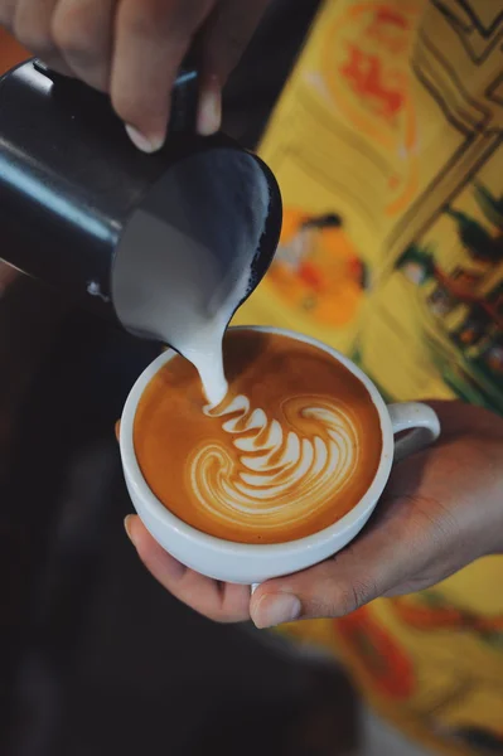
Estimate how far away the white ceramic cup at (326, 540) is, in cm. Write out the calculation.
Endpoints: (115, 432), (439, 432)
Real size ≈ 12.0 cm
Size in pixels = 439 − 115 = 324 px
Focal length ≈ 960 px
Depth = focal length × real size ÷ size in pixels = 960 × 12.0 ÷ 324 = 35.6 cm
